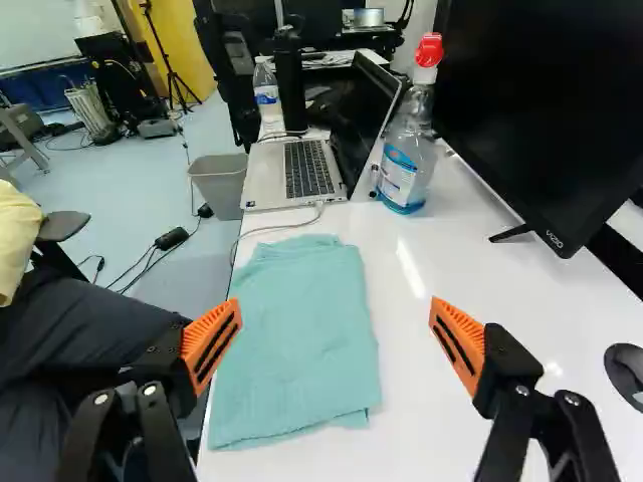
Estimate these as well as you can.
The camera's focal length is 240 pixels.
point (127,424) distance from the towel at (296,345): 20.2cm
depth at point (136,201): 190.6cm
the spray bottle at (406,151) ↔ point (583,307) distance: 34.2cm
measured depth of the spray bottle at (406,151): 40.1cm
